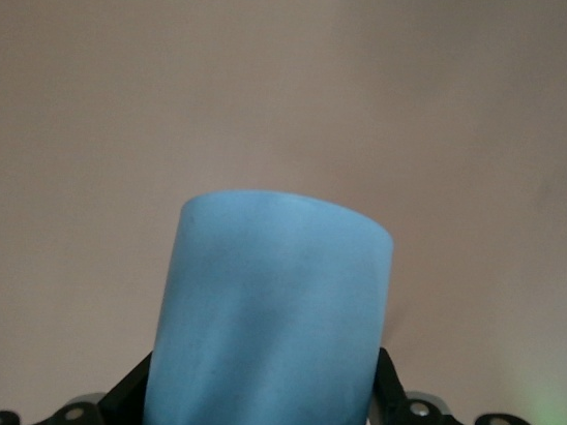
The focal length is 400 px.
Euclidean distance the surface at column 217, row 362 to the surface at column 267, row 66 ... 351 millimeters
the cup @ column 268, row 335 camera distance ... 102 millimeters
the surface at column 267, row 66 depth (from camera) ... 401 millimeters
the surface at column 217, row 362-the surface at column 53, row 384 closer to camera ... the surface at column 217, row 362
estimated depth of the surface at column 496, row 2 ... 360 millimeters
the surface at column 496, row 2 to the cup @ column 268, row 335 straight line ... 391 millimeters
depth to the surface at column 566, row 64 ... 372 millimeters
